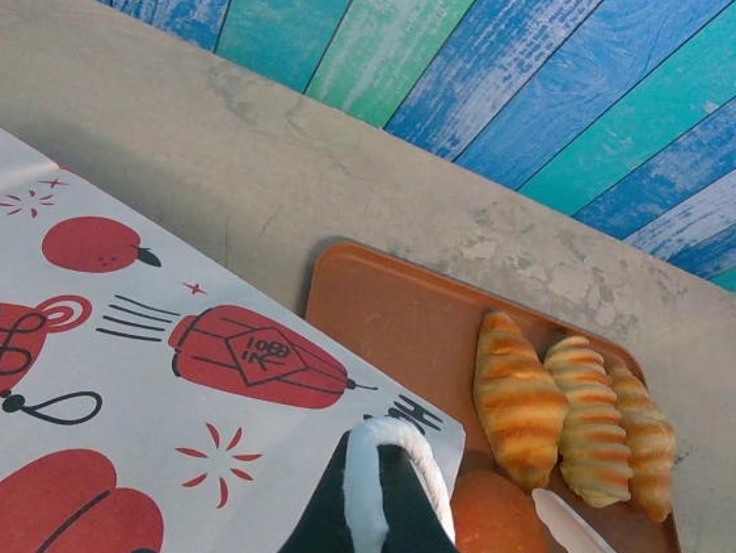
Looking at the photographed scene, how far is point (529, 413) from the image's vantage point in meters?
0.396

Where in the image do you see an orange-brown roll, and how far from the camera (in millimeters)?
(501, 535), 332 millimeters

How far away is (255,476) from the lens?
19.5 centimetres

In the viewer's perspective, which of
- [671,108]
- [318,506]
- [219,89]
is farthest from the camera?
[671,108]

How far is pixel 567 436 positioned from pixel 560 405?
0.041 metres

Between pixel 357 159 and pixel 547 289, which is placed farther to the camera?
pixel 547 289

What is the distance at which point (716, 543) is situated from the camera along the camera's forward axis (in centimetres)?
50.0

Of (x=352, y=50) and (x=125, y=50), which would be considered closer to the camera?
(x=125, y=50)

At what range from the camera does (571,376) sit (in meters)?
0.453

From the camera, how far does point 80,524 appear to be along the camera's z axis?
16.7 centimetres

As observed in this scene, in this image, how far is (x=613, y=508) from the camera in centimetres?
44.9

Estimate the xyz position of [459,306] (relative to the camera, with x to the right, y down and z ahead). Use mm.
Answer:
(84, 28, 471)

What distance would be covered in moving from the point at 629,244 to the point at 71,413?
672mm

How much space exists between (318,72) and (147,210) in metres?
0.237

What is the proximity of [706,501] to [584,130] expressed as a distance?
406 mm

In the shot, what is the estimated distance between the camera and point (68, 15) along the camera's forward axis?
41.7cm

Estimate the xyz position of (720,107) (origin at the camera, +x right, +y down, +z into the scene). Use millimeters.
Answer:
(362, -174, 522)

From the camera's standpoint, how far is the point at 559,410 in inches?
16.13

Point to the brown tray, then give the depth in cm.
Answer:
[390, 310], 43.2 cm
